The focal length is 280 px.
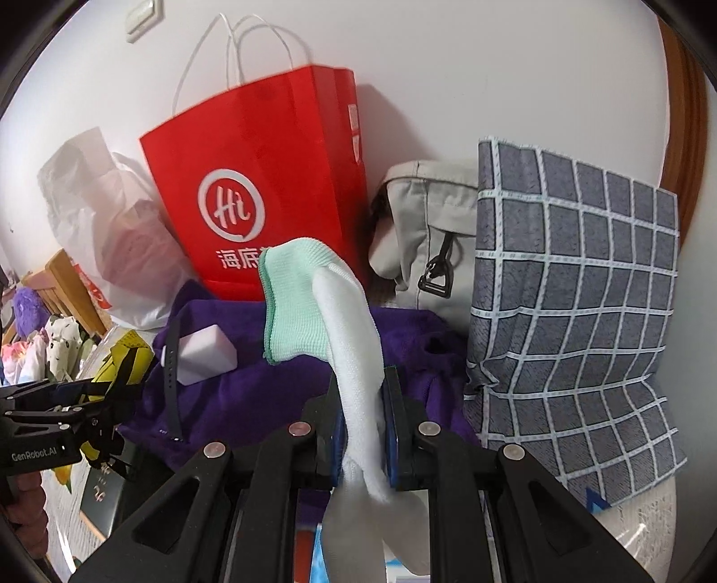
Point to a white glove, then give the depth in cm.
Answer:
[354,337], 10.1 cm

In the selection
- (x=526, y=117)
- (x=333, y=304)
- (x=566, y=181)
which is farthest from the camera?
(x=526, y=117)

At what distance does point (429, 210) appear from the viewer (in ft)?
0.773

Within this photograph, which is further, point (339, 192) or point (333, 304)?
point (339, 192)

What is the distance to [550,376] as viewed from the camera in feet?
0.675

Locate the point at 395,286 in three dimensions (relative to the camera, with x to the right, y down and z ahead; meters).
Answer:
(0.040, -0.023, 0.350)

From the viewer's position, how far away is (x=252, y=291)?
1.069 ft

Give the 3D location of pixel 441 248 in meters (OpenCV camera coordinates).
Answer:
(0.072, -0.053, 0.247)

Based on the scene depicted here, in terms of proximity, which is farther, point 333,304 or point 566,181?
point 566,181

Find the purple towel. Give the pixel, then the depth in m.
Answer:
(278, 386), 0.267 m

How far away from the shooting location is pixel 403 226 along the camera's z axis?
253mm

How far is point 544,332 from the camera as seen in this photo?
18.9 cm

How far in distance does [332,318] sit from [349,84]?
10.11 inches

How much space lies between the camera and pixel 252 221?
0.255m

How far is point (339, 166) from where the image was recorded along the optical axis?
229 millimetres

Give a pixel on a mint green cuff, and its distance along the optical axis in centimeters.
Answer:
(296, 301), 14.0 centimeters

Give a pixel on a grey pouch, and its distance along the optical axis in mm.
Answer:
[430,233], 248 mm

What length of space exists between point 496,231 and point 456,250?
7.1 centimetres

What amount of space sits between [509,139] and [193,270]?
467mm

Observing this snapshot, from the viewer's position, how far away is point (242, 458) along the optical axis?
6.4 centimetres

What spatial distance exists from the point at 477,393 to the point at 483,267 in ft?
0.338
